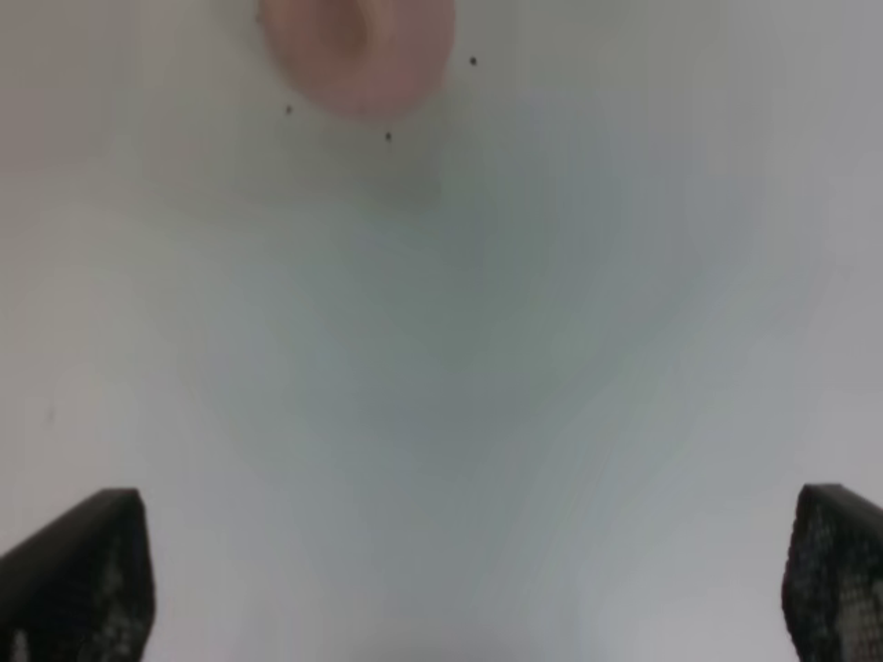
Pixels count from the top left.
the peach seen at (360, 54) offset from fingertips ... Left 2.4 centimetres / up 5.1 centimetres / forward 19.3 centimetres
